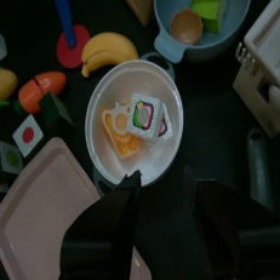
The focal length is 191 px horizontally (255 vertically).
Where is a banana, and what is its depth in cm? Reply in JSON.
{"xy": [107, 51], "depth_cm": 31.4}
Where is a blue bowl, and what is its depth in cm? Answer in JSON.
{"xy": [221, 42], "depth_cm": 23.2}
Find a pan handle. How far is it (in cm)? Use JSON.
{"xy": [258, 158], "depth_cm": 22.5}
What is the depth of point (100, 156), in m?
0.250
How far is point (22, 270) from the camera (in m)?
0.294
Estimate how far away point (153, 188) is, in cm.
28.3
